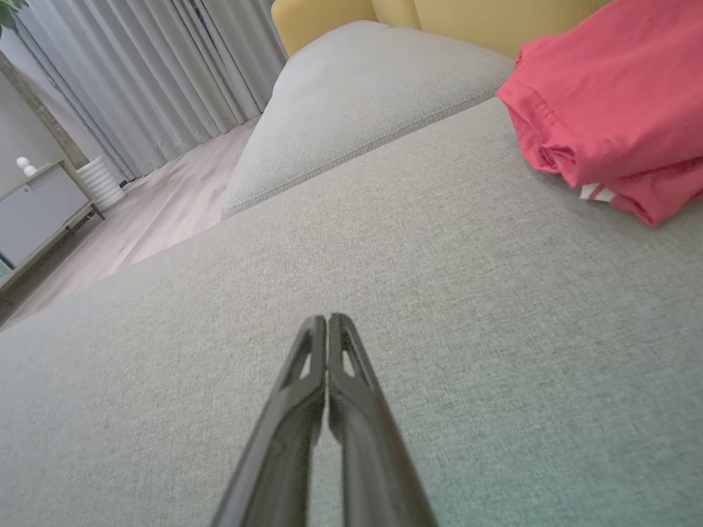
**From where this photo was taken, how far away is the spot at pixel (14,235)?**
210.0 centimetres

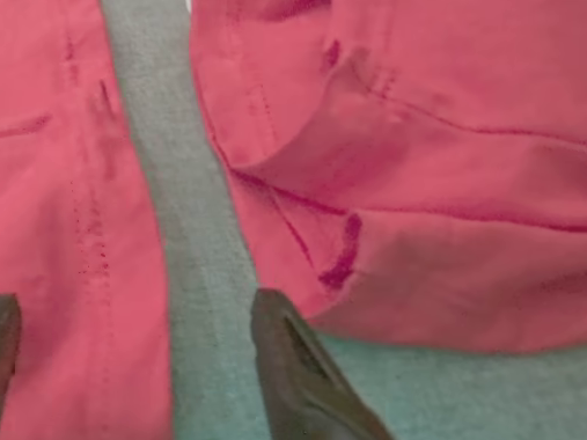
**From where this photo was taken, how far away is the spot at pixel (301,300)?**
13.1 centimetres

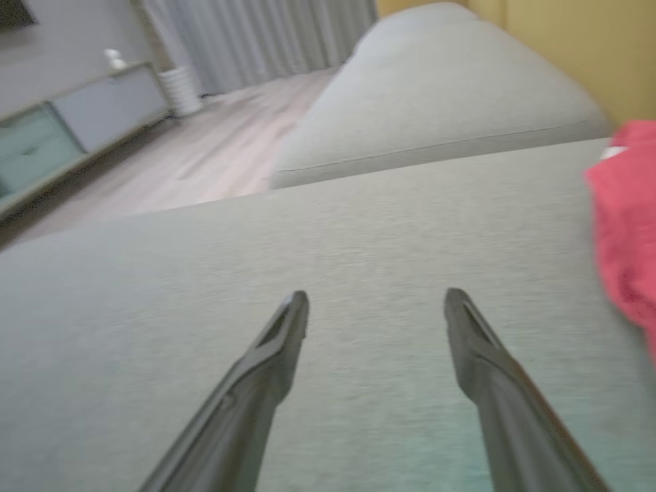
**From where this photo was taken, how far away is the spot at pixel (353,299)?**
20.6 centimetres

